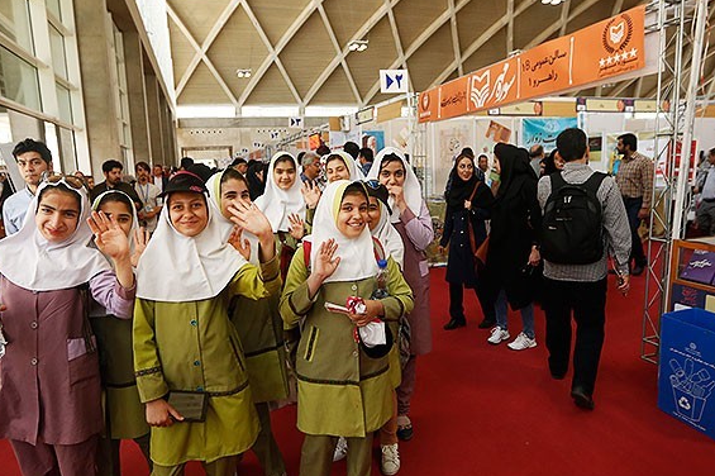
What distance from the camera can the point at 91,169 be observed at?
7495mm

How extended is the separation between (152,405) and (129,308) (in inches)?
15.5

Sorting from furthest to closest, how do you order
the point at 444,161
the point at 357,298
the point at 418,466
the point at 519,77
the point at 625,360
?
the point at 444,161
the point at 519,77
the point at 625,360
the point at 418,466
the point at 357,298

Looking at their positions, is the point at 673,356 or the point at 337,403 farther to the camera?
the point at 673,356

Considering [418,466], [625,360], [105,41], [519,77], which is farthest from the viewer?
[105,41]

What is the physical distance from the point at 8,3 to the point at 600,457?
7.09m

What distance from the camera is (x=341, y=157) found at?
9.97 ft

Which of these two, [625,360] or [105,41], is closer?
[625,360]

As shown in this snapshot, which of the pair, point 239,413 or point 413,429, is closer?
point 239,413

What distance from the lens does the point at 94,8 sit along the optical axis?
22.9 feet

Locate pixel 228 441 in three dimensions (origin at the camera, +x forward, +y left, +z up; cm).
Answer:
(185, 54, -84)

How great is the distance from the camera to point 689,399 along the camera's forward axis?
2.93m

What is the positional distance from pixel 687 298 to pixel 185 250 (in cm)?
352

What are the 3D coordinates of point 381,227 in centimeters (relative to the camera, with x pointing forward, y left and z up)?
(241, -12, 6)

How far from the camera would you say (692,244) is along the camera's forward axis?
3395 mm

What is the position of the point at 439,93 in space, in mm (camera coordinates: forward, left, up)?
(7046, -1259, 2237)

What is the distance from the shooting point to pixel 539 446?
110 inches

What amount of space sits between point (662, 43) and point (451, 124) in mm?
5934

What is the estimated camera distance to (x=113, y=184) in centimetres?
535

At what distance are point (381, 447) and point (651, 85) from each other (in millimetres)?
29125

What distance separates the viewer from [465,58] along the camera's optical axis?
21191 mm

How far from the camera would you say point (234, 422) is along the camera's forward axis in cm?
186

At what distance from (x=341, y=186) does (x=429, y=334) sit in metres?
1.30
